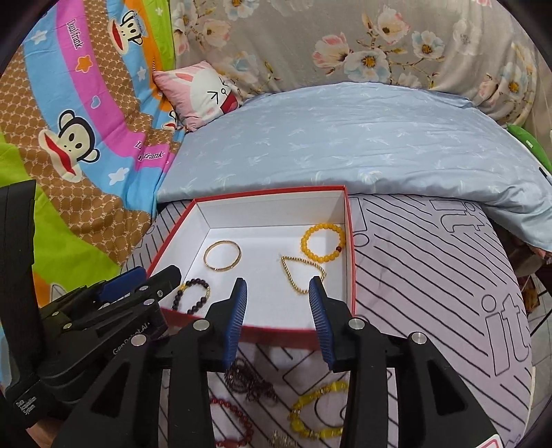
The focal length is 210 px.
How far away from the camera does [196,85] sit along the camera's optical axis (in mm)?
710

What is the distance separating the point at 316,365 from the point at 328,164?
1.033ft

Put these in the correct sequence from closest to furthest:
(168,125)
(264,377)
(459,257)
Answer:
(264,377), (459,257), (168,125)

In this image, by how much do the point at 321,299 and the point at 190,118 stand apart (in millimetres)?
914

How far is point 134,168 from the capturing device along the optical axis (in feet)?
1.547

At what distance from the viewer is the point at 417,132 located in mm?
415

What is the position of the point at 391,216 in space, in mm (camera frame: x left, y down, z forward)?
(-169, -23, 285)

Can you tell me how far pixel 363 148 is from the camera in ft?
1.249

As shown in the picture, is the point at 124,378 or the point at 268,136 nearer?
the point at 124,378

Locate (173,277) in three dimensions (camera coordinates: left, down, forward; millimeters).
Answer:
(84, 37, 156)

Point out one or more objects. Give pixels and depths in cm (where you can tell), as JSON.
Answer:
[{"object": "dark tangled chain", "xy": [249, 380]}, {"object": "dark bead bracelet", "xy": [193, 296]}, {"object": "box", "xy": [264, 298], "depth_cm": 24.1}, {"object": "yellow bead strand", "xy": [310, 410]}, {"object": "red bead strand", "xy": [231, 410]}, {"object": "gold bead chain", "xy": [302, 273]}]

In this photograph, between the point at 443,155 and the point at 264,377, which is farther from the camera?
the point at 443,155

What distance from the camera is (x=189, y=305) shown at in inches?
9.93

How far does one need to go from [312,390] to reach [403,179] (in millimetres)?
319

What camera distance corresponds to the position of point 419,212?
27.7 cm

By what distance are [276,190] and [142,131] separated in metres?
0.575

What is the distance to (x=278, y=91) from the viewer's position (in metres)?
0.919

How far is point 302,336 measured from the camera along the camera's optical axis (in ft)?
0.505
